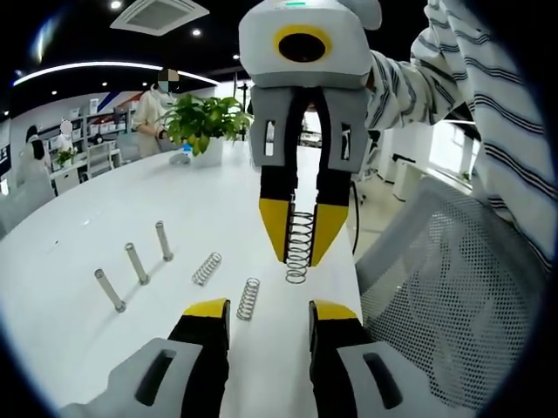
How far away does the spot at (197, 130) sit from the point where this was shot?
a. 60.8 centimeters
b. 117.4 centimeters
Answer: a. 60.8 centimeters
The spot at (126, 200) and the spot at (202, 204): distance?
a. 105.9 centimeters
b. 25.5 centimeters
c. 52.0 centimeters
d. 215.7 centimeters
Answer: b. 25.5 centimeters
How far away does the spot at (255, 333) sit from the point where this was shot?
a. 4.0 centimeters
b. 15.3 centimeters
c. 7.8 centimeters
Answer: b. 15.3 centimeters
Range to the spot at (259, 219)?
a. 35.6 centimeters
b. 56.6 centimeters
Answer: a. 35.6 centimeters
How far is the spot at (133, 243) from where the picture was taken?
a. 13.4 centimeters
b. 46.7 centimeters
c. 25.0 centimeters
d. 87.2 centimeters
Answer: c. 25.0 centimeters
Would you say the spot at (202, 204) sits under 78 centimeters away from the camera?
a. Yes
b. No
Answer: a. Yes
